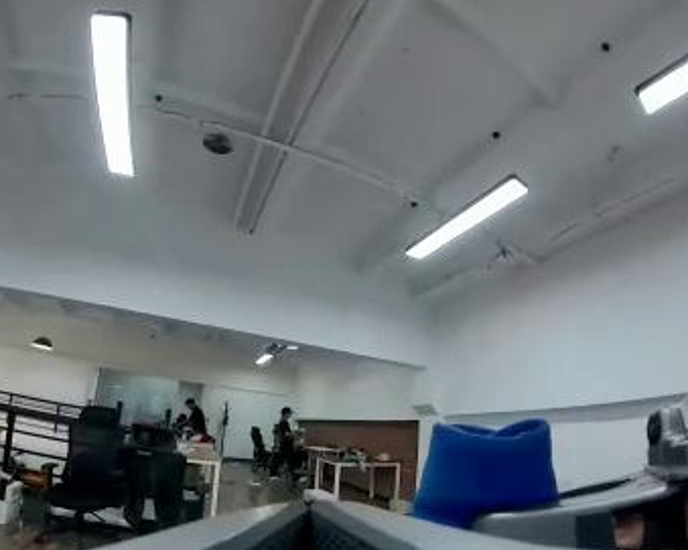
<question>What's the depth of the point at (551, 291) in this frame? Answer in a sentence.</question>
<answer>It's 10.8 feet away.</answer>
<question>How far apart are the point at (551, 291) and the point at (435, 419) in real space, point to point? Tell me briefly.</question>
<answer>Somewhere around 7.5 feet.</answer>
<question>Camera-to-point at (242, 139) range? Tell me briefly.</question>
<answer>Close to 9.5 feet.</answer>
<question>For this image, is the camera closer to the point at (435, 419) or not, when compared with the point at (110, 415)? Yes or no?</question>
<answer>No</answer>
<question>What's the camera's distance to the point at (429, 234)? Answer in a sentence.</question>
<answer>I'd say 9.5 feet.</answer>
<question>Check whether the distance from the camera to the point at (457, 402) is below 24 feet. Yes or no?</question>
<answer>Yes</answer>
